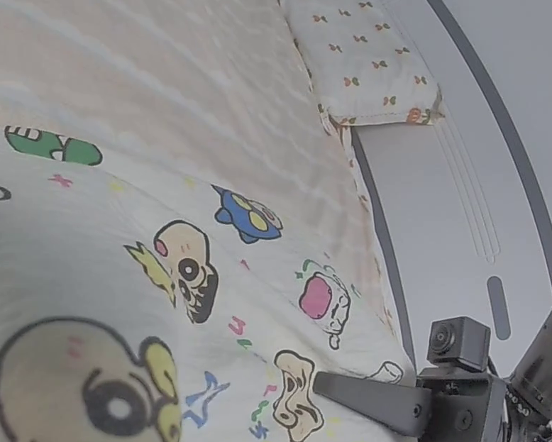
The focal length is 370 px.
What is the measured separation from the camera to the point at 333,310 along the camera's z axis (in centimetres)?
21.2

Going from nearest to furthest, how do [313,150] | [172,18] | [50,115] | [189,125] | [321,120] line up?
[50,115], [189,125], [172,18], [313,150], [321,120]

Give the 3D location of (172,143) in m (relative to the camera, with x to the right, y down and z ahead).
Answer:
(-0.080, -0.063, 0.287)

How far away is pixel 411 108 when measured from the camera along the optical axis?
3.445 feet

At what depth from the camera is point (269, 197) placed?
0.431 m

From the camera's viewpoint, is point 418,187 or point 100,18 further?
point 418,187

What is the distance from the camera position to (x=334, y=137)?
98.8cm

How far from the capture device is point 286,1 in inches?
38.84

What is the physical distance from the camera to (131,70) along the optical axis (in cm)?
27.2

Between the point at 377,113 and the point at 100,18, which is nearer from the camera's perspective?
the point at 100,18

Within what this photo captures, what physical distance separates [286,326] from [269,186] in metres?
0.277

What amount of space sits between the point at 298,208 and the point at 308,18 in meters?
0.702

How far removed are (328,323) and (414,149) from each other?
1.009 meters

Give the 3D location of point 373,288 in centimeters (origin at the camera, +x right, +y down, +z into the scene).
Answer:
(21.9, 14.2, 84.6)

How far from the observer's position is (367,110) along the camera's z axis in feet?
3.239

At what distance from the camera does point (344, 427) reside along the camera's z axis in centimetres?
18.3

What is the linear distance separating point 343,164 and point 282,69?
0.323m

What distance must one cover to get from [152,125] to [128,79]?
4.2cm

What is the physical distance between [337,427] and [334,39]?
3.269 ft

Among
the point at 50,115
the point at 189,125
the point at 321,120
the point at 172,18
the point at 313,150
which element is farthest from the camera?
the point at 321,120

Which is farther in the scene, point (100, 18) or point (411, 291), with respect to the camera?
point (411, 291)

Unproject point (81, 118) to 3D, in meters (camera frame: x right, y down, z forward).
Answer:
(-0.116, -0.068, 0.204)

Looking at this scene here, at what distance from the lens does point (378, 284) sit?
0.918m
